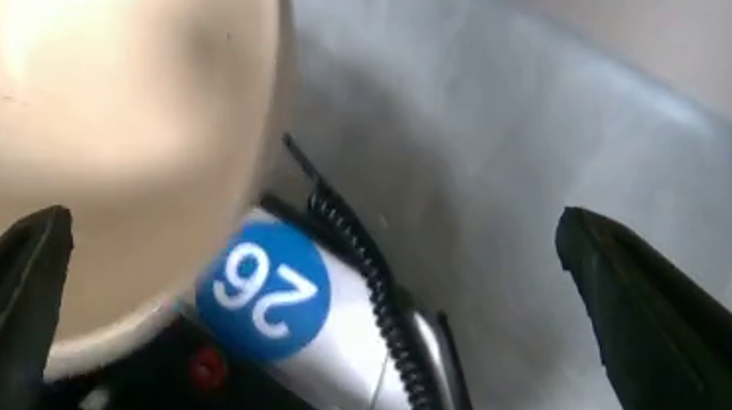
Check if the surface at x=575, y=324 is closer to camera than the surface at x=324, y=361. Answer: no
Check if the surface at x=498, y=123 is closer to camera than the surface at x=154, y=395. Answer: no
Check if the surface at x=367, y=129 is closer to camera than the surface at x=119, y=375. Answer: no
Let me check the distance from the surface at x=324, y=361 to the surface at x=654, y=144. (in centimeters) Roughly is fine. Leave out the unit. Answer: 41
